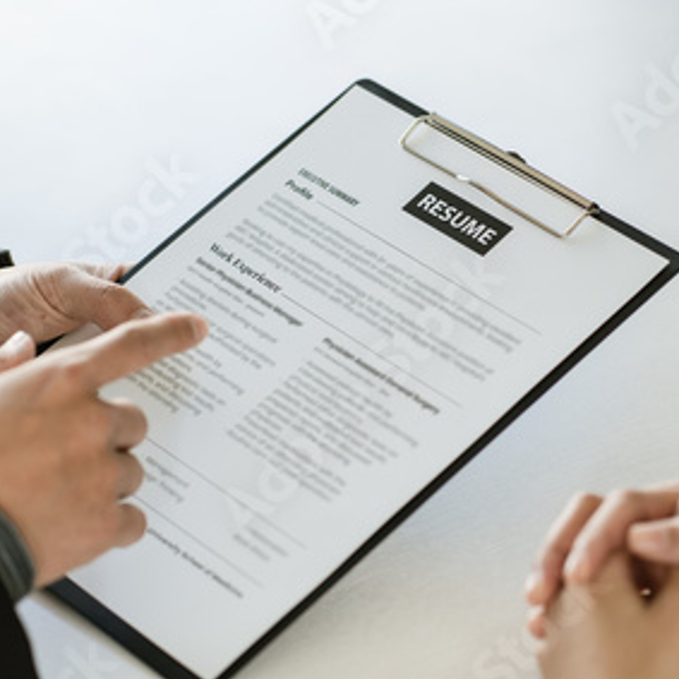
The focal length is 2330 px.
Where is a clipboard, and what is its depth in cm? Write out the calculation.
Pixel: (351, 353)
Edge pixels: (121, 641), (514, 157)
Apparent size = √((514 − 121)² + (641 − 157)²) = 623 px
Actual size ≈ 30.8 cm
Distance from the camera = focal length × actual size ÷ apparent size = 2330 × 30.8 ÷ 623 = 115.2 cm
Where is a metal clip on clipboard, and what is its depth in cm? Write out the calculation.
Pixel: (505, 164)
Edge pixels: (409, 125), (596, 214)
Apparent size = √((596 − 409)² + (214 − 125)²) = 207 px
Actual size ≈ 10.5 cm
Distance from the camera = focal length × actual size ÷ apparent size = 2330 × 10.5 ÷ 207 = 118.2 cm
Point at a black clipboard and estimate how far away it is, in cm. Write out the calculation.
Pixel: (452, 469)
Edge pixels: (149, 665), (548, 181)
Apparent size = √((548 − 149)² + (665 − 181)²) = 627 px
Actual size ≈ 28.0 cm
Distance from the camera = focal length × actual size ÷ apparent size = 2330 × 28.0 ÷ 627 = 104.1 cm
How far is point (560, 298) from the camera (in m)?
1.123
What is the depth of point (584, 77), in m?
1.330
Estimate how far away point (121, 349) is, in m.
1.021
